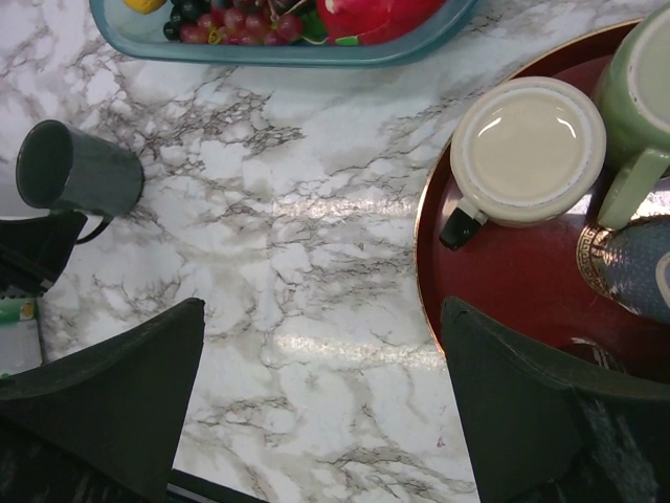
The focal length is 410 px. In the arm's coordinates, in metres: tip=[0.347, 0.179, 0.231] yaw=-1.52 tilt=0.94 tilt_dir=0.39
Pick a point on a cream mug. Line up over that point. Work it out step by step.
Cream mug: at (529, 141)
Going straight down, the gripper lands at: (433, 275)
Gap right in the picture ≈ 0.071 m
Gap up in the picture ≈ 0.081 m
Picture right, in the arm's axes = (cos(yaw), sin(yaw)) = (cos(-1.52), sin(-1.52)) = (0.051, -0.999)
Picture up, in the arm's axes = (-sin(yaw), cos(yaw)) = (0.999, 0.051)
Move = gap right × picture right + gap up × picture up = 0.071 × (0.051, -0.999) + 0.081 × (0.999, 0.051) = (0.085, -0.067) m
Target = tip + move = (0.347, 0.179) + (0.085, -0.067) = (0.432, 0.112) m
Length of the move = √(0.085² + (-0.067)²) = 0.108 m
Already lined up (within 0.02 m)? 0.108 ≥ 0.02, so no
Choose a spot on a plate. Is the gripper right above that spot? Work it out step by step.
Plate: at (519, 275)
Going straight down, the gripper lands at: (433, 275)
Gap right in the picture ≈ 0.065 m
Gap up in the picture ≈ 0.000 m
Picture right, in the arm's axes = (cos(yaw), sin(yaw)) = (cos(-1.52), sin(-1.52)) = (0.051, -0.999)
Picture up, in the arm's axes = (-sin(yaw), cos(yaw)) = (0.999, 0.051)
Move = gap right × picture right + gap up × picture up = 0.065 × (0.051, -0.999) + 0.000 × (0.999, 0.051) = (0.003, -0.065) m
Target = tip + move = (0.347, 0.179) + (0.003, -0.065) = (0.350, 0.114) m
Length of the move = √(0.003² + (-0.065)²) = 0.065 m
Lined up (within 0.02 m)? 0.065 ≥ 0.02, so no
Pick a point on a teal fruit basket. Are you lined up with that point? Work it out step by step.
Teal fruit basket: at (133, 34)
Going straight down, the gripper lands at: (433, 275)
Gap right in the picture ≈ -0.264 m
Gap up in the picture ≈ 0.227 m
Picture right, in the arm's axes = (cos(yaw), sin(yaw)) = (cos(-1.52), sin(-1.52)) = (0.051, -0.999)
Picture up, in the arm's axes = (-sin(yaw), cos(yaw)) = (0.999, 0.051)
Move = gap right × picture right + gap up × picture up = -0.264 × (0.051, -0.999) + 0.227 × (0.999, 0.051) = (0.213, 0.275) m
Target = tip + move = (0.347, 0.179) + (0.213, 0.275) = (0.560, 0.454) m
Length of the move = √(0.213² + 0.275²) = 0.348 m
Lined up (within 0.02 m)? 0.348 ≥ 0.02, so no
